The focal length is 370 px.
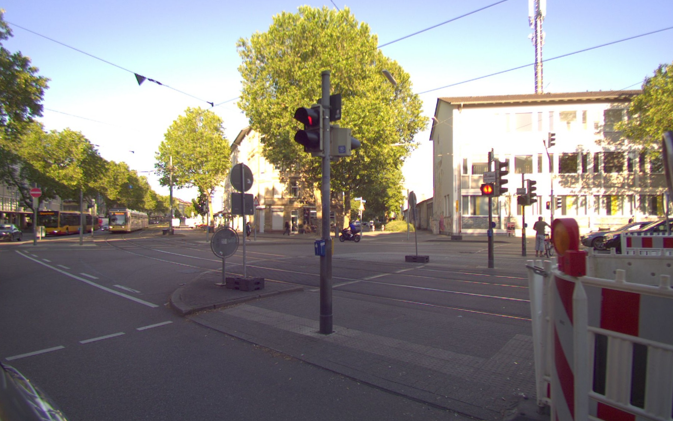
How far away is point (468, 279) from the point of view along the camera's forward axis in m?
9.59

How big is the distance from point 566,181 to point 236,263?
3189 cm

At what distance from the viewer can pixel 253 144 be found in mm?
52322

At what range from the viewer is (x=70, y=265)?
12626 mm

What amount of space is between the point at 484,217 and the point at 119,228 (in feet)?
148

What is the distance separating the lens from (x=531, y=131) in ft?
112

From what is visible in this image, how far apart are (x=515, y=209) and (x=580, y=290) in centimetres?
2872

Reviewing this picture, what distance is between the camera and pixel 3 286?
8.26 metres

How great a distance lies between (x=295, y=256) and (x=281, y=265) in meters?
3.35

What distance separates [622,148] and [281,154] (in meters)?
29.9

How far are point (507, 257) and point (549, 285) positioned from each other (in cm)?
756

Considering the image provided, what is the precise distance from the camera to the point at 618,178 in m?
33.1

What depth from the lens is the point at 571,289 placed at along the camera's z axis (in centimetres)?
828

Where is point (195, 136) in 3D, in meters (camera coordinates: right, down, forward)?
(-20.11, -10.29, 52.40)

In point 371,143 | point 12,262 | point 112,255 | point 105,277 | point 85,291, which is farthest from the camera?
point 371,143

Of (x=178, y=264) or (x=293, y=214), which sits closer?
(x=178, y=264)

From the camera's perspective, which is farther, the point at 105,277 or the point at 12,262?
the point at 12,262

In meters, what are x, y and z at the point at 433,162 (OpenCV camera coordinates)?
(12.25, -5.83, 46.74)

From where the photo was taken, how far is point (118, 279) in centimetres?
948

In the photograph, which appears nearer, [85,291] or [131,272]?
[85,291]

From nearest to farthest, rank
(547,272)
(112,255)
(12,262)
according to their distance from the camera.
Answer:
1. (547,272)
2. (12,262)
3. (112,255)

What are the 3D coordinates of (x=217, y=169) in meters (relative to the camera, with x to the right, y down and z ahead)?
(-17.02, -5.71, 52.70)

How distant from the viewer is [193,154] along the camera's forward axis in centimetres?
5244
